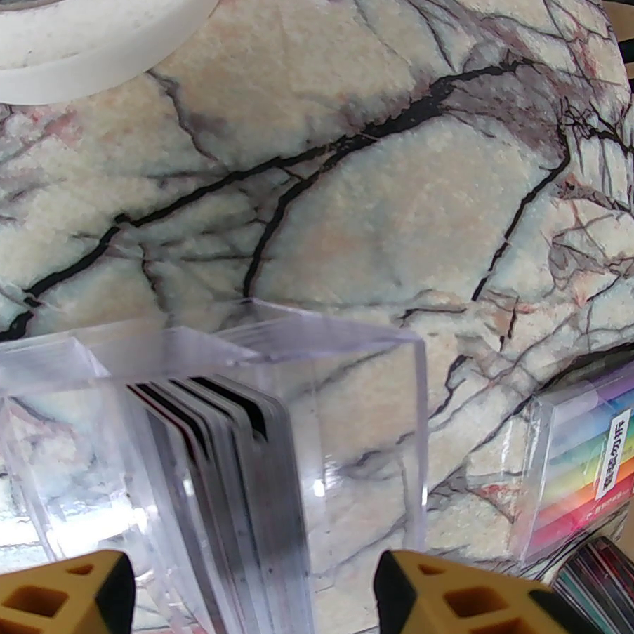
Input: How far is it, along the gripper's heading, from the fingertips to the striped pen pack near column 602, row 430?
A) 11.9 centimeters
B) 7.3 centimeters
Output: B
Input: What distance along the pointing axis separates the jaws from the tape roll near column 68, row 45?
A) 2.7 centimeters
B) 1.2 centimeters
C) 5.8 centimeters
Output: C
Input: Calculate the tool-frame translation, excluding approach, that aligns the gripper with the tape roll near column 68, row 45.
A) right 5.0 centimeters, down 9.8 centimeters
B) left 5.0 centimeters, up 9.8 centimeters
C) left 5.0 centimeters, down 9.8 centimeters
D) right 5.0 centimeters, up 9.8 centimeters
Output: B
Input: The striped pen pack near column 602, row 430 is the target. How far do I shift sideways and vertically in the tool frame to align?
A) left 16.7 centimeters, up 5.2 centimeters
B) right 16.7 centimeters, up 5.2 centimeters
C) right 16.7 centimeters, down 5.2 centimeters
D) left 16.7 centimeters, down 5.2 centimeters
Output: C
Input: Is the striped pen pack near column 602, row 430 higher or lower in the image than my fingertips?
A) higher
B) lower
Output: A
